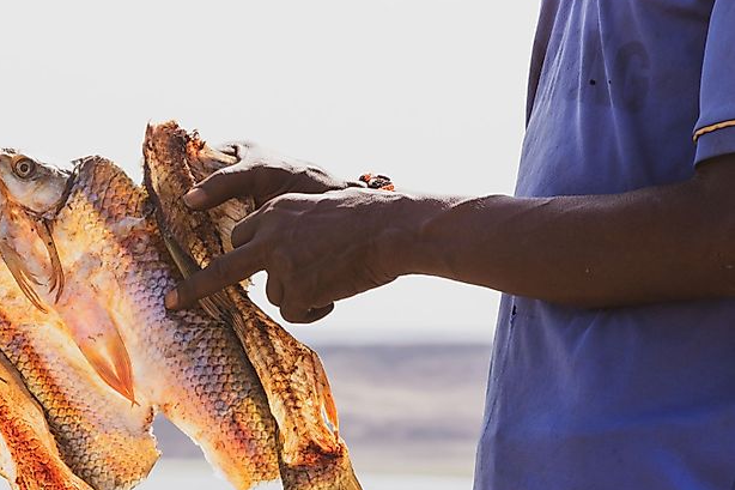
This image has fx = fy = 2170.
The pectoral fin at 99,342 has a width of 0.03 meters.
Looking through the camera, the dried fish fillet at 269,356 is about 1.56 meters away.
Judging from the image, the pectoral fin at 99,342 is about 0.09 meters long.
